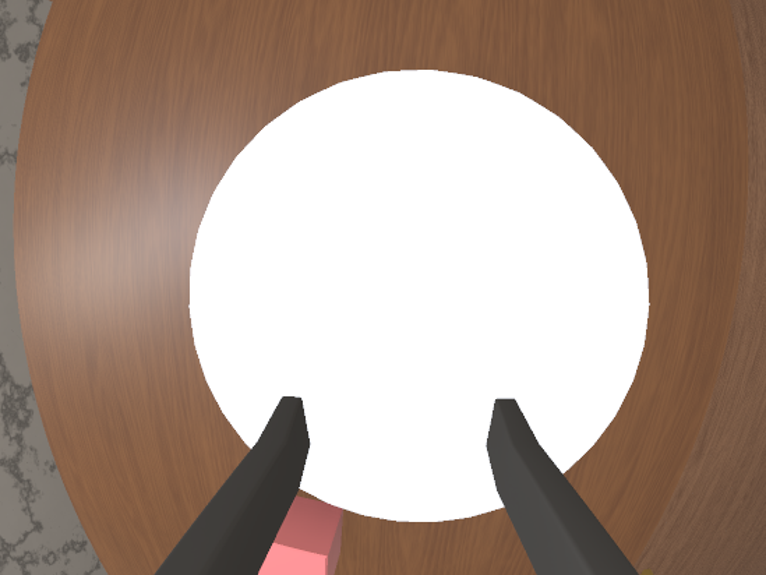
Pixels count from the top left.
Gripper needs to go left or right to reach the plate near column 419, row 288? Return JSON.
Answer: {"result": "right"}
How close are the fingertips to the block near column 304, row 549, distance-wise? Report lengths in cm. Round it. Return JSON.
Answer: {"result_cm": 14}
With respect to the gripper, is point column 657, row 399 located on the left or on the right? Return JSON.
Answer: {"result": "right"}
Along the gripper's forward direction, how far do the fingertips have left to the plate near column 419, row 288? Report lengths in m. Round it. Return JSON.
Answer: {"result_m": 0.09}
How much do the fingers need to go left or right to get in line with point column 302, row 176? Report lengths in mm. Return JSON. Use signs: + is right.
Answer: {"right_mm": -48}
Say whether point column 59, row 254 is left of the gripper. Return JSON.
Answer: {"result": true}
